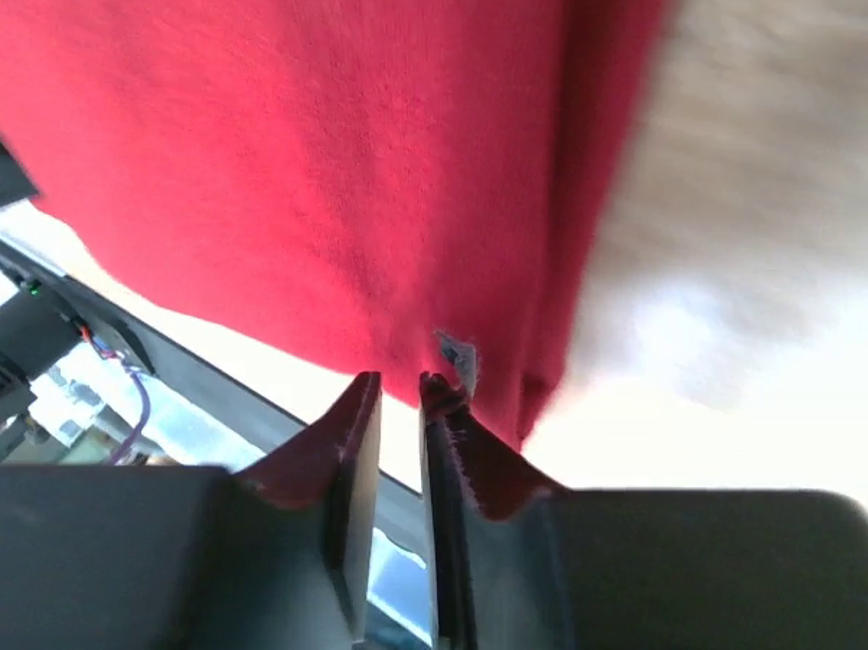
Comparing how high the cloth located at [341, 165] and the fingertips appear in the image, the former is higher.
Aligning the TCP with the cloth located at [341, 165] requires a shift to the left.
